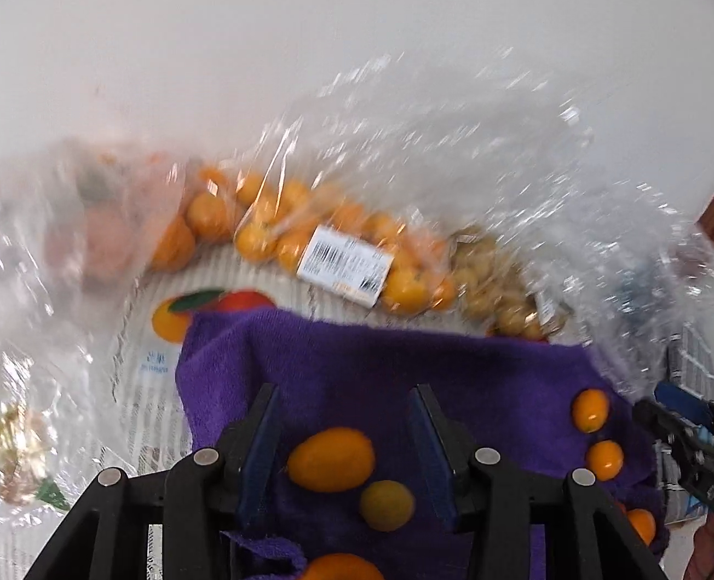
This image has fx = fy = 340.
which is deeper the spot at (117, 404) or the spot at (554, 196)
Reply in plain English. The spot at (554, 196), by depth.
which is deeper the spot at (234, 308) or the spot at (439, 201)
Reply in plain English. The spot at (439, 201), by depth.
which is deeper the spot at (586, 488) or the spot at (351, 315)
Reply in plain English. The spot at (351, 315), by depth.
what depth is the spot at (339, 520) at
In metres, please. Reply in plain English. It's about 0.141 m away.
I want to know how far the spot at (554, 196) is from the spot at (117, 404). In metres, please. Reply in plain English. Around 0.348 m, point to point.
